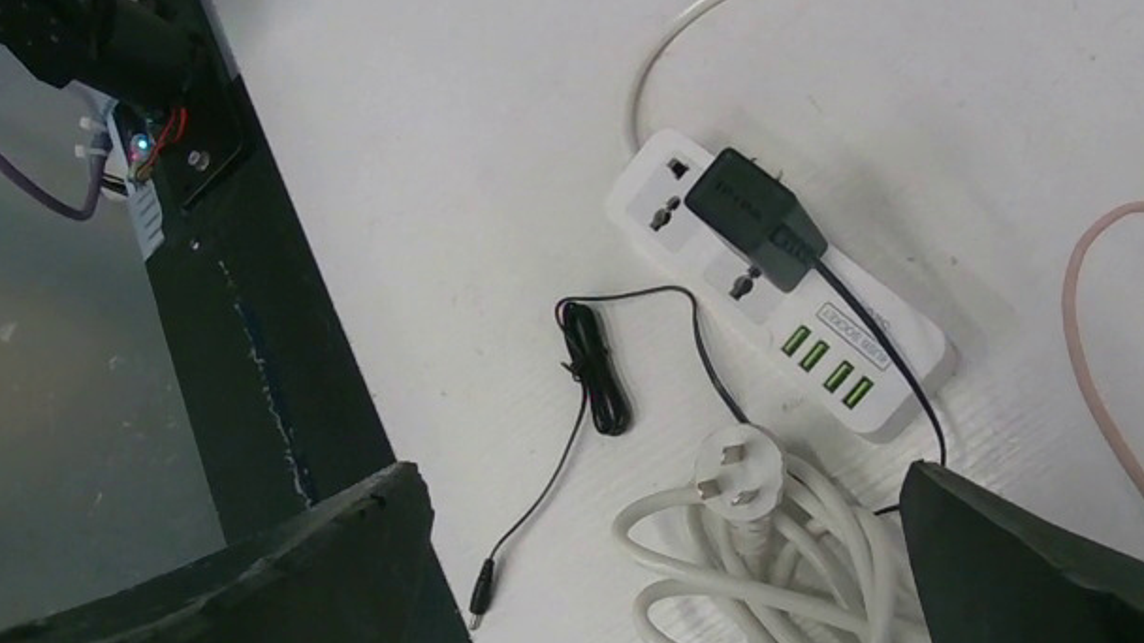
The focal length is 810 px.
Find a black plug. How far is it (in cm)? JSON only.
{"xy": [742, 202], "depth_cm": 27.3}
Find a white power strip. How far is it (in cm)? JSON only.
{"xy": [804, 328], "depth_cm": 30.8}
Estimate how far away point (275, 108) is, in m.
0.508
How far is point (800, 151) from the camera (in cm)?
35.2
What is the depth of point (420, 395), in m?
0.417
